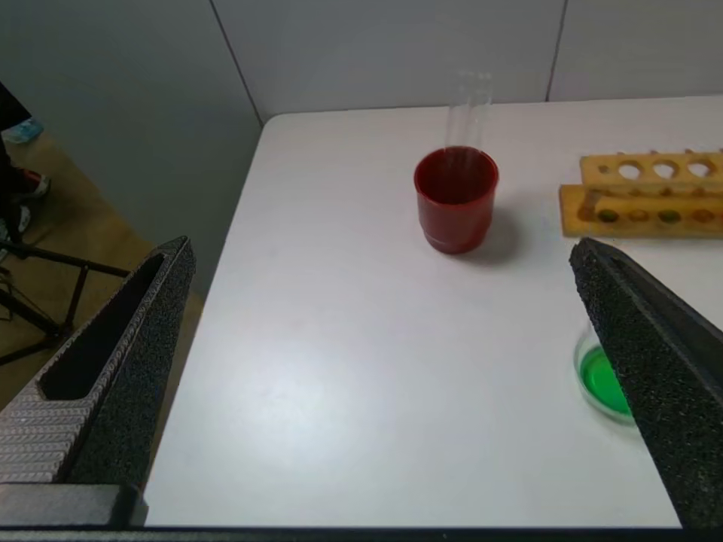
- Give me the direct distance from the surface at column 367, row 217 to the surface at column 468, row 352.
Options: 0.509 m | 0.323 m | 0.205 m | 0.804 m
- 0.205 m
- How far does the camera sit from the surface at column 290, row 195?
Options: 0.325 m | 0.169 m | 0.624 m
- 0.624 m
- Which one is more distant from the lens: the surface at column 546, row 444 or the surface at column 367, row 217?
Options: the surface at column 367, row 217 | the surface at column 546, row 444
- the surface at column 367, row 217
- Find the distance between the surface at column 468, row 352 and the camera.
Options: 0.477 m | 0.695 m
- 0.477 m
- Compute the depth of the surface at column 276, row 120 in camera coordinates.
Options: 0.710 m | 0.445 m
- 0.710 m
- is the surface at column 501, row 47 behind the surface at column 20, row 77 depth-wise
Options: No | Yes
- No
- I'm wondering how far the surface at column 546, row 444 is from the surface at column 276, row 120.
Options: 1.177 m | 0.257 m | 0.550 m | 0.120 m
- 0.550 m
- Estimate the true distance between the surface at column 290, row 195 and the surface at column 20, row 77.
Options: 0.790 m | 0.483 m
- 0.483 m
